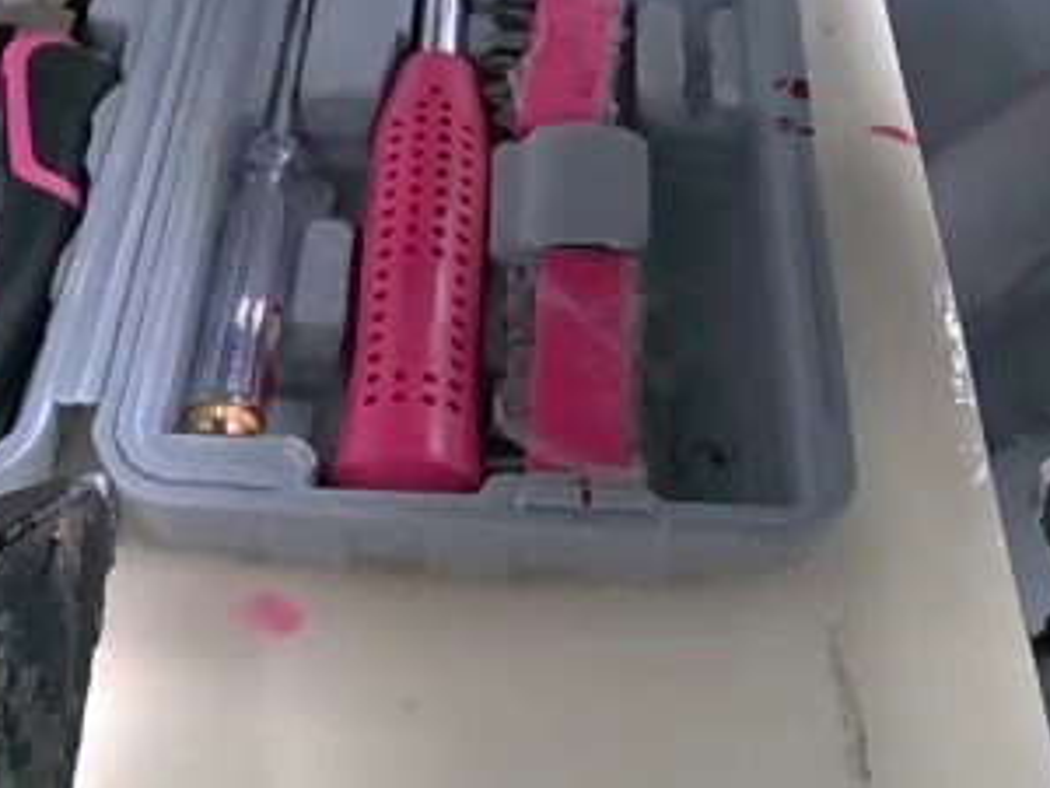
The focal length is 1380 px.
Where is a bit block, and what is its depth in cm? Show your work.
Pixel: (558, 204)
Edges: (495, 192), (649, 192)
Size in pixels = 649 - 495 = 154 px
True size: about 2.8 cm
Distance from the camera = focal length * true size / size in pixels = 1380 * 2.8 / 154 = 25.1 cm
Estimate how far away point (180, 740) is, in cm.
19.8
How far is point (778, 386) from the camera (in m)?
0.229
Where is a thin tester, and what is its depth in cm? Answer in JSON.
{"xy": [257, 257], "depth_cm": 24.0}
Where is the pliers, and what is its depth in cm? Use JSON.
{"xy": [36, 211], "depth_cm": 23.8}
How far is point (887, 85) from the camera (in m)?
0.296
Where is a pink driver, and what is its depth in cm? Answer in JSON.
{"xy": [414, 243], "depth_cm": 23.6}
